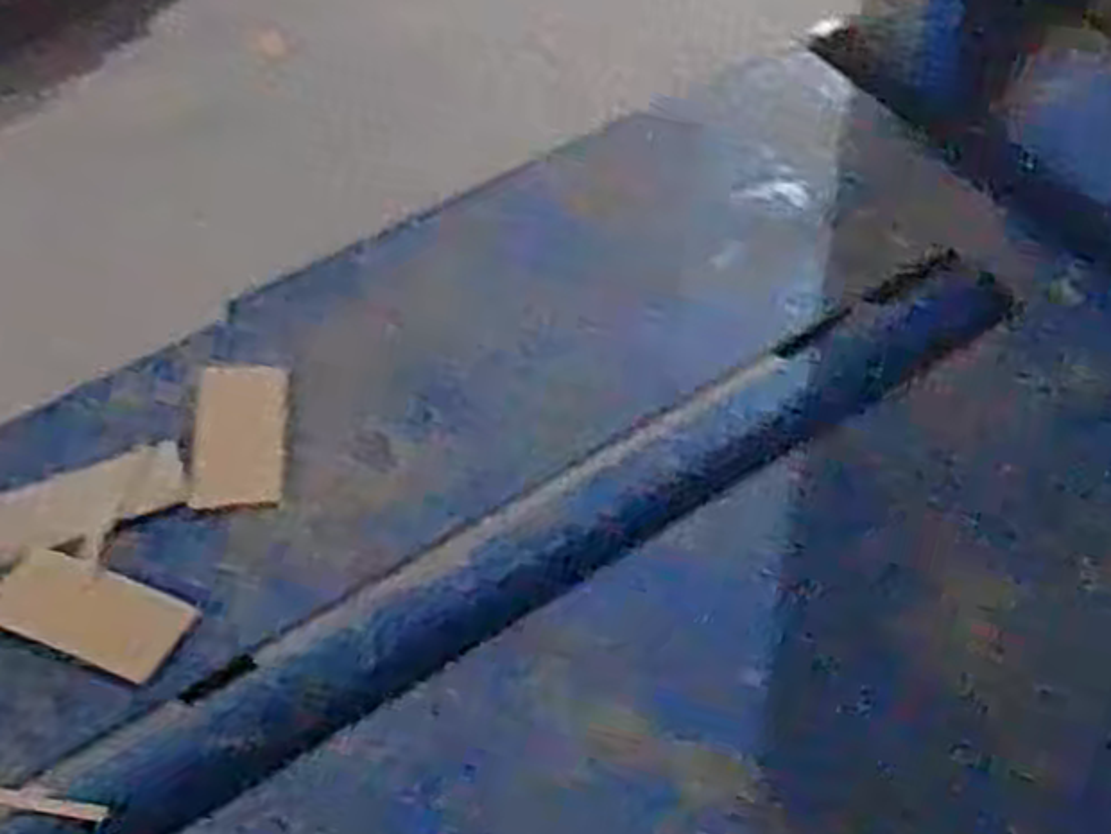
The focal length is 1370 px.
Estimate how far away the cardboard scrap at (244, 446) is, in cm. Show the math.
Edges: (244, 364), (234, 508)
Physical size ~ 6.3 cm
Size in pixels = sqrt((244 - 234)**2 + (508 - 364)**2) = 144 px
Depth = focal length * physical size / size in pixels = 1370 * 6.3 / 144 = 59.9 cm
